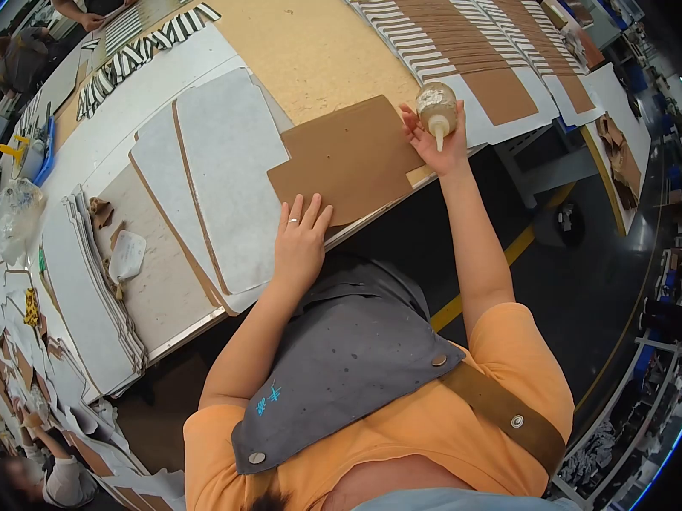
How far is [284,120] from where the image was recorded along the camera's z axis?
411 millimetres

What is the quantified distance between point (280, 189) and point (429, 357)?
32.7 cm

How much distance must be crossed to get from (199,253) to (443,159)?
0.42 meters

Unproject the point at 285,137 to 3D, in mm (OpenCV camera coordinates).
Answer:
(-93, -202, 410)

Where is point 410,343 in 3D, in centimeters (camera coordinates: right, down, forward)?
(6.9, 8.7, 24.4)

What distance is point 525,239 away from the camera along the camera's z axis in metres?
1.14

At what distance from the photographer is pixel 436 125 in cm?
31.0

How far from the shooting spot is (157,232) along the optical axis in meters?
0.40

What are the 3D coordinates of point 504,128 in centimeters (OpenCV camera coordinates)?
(35.3, -26.4, 43.1)

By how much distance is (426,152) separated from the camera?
14.84 inches

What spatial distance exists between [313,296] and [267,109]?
13.50 inches

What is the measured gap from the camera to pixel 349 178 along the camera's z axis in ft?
1.35

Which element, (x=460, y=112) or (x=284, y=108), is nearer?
(x=460, y=112)

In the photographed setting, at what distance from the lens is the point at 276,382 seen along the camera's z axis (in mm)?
234

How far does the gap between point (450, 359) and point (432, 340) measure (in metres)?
0.04

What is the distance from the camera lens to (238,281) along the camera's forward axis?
0.40m

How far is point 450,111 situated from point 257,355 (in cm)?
42.5

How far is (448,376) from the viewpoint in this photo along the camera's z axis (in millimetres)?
205

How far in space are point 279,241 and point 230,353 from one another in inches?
6.83
